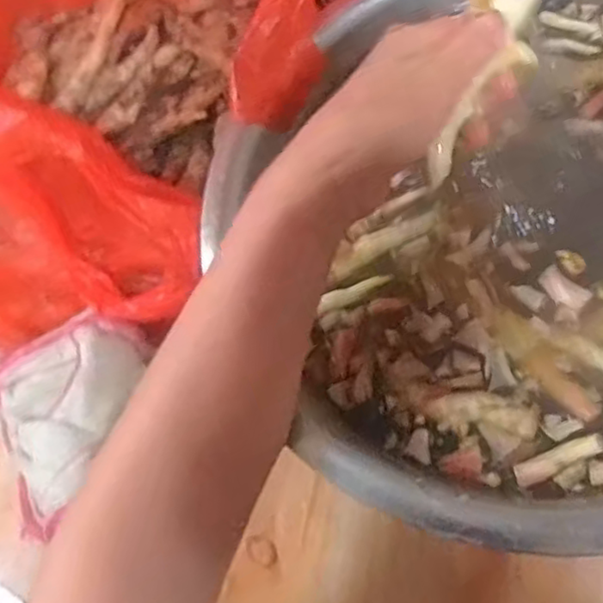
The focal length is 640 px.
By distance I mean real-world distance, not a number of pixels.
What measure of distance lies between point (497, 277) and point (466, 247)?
2.5 centimetres

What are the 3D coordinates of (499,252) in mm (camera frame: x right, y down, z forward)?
(112, -27, 350)

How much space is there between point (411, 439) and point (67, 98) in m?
0.376

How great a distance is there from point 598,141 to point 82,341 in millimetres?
331

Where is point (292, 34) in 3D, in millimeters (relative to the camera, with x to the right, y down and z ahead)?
(-6, -169, 394)

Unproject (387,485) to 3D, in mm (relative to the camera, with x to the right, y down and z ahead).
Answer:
(42, 76, 302)

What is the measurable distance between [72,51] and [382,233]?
341 mm

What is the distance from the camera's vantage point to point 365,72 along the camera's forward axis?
28.6cm

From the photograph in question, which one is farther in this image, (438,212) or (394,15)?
(394,15)

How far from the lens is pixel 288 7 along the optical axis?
390mm

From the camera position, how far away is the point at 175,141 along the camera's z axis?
50.4cm

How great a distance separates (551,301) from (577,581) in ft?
0.496

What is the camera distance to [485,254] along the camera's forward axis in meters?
0.353

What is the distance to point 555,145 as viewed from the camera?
36.4cm

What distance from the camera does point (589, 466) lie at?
11.83 inches

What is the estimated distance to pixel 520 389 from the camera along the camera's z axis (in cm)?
32.4

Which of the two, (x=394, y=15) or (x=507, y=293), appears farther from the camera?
(x=394, y=15)

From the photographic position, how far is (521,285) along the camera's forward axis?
0.343 metres

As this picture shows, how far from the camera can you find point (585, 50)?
0.378 meters

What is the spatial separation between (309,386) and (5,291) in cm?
22.7
